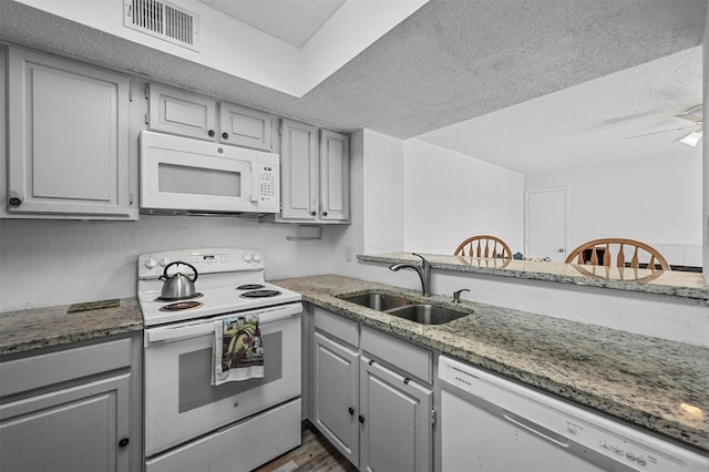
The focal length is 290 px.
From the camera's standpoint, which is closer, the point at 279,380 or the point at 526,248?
the point at 279,380

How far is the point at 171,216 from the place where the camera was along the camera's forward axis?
76.2 inches

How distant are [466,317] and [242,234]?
65.8 inches

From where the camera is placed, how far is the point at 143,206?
1.53 m

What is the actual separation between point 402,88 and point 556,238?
17.1 feet

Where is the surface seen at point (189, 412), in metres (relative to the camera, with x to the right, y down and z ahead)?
(-0.78, 0.84, 1.38)

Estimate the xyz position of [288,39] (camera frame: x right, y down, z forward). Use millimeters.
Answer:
(-396, -1181, 1748)

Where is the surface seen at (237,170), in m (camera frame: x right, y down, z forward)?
(-0.73, -0.41, 1.82)

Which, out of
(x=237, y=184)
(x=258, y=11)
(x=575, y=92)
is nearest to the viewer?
(x=258, y=11)

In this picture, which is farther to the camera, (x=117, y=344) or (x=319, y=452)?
(x=319, y=452)

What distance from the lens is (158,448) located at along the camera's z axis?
1309 mm

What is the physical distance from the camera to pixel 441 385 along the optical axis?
3.57 feet

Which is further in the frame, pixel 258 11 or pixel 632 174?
pixel 632 174

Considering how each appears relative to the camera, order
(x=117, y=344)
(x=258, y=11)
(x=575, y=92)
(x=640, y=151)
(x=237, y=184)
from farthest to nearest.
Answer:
(x=640, y=151) → (x=575, y=92) → (x=237, y=184) → (x=258, y=11) → (x=117, y=344)

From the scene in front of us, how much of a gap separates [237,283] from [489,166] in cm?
441

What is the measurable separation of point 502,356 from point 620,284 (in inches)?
25.3

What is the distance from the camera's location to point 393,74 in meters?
1.58

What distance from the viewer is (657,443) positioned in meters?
0.64

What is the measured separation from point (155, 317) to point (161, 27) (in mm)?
1351

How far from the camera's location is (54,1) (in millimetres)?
1149

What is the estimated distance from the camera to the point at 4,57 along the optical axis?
1.27m

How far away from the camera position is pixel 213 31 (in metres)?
1.51

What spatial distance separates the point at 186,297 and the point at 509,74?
2163 mm
